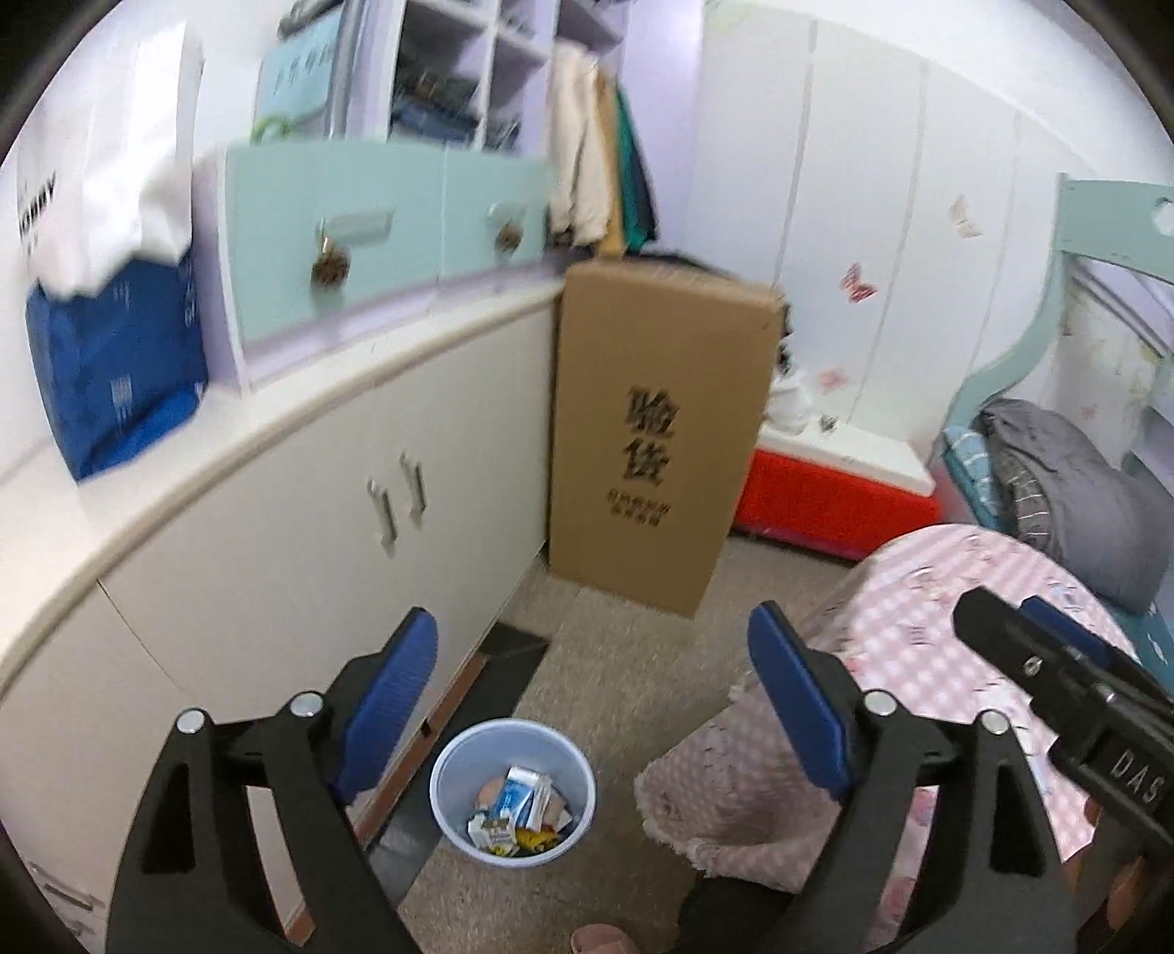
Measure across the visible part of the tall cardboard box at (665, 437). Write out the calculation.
True size ≈ 44.9 cm
Opposite edges: (551, 416), (752, 454)
Size in the image = √((752 - 551)² + (454 - 416)²) = 205 px
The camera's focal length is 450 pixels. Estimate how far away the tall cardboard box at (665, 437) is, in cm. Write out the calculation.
Depth = focal length × true size / size in the image = 450 × 44.9 / 205 = 98.6 cm
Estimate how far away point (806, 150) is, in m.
1.01
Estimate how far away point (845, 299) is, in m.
1.23
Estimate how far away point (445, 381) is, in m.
0.62
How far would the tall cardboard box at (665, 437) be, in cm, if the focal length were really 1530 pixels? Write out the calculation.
Depth = focal length × true size / size in the image = 1530 × 44.9 / 205 = 335.1 cm
